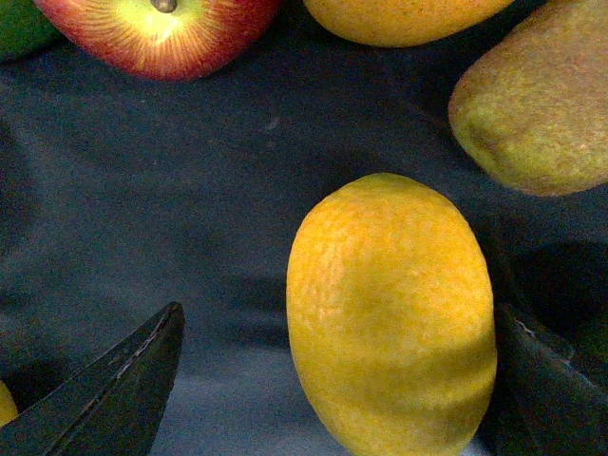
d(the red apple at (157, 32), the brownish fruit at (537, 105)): 10.4 cm
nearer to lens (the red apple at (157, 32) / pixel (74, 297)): the red apple at (157, 32)
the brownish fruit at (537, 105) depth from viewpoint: 9.7 cm
